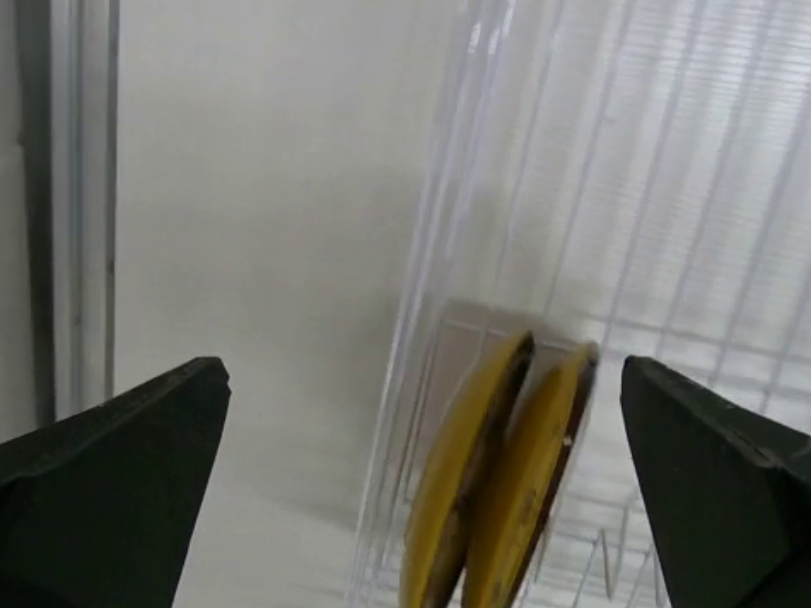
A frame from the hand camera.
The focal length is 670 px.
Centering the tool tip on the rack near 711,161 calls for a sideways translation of 14.0 centimetres to the right.
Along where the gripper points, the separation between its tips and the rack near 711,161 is 18.3 centimetres.
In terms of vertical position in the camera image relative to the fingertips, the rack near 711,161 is further up.
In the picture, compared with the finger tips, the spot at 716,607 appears lower.
